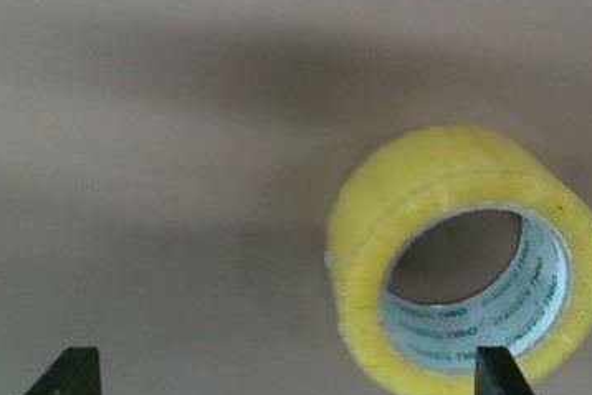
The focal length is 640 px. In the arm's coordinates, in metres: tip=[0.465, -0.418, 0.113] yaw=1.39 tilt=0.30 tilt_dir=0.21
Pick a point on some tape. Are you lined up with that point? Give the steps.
Tape: pixel (435, 174)
Going straight down, the gripper lands at: (271, 169)
Gap right in the picture ≈ 0.060 m
Gap up in the picture ≈ 0.013 m
Picture right, in the arm's axes = (cos(yaw), sin(yaw)) = (cos(1.39), sin(1.39)) = (0.180, 0.984)
Picture up, in the arm's axes = (-sin(yaw), cos(yaw)) = (-0.984, 0.180)
Move = gap right × picture right + gap up × picture up = 0.060 × (0.180, 0.984) + 0.013 × (-0.984, 0.180) = (-0.002, 0.061) m
New position = tip + move = (0.465, -0.418) + (-0.002, 0.061) = (0.463, -0.357) m
Length of the move = √((-0.002)² + 0.061²) = 0.061 m
Lined up (within 0.02 m)? 0.061 ≥ 0.02, so no
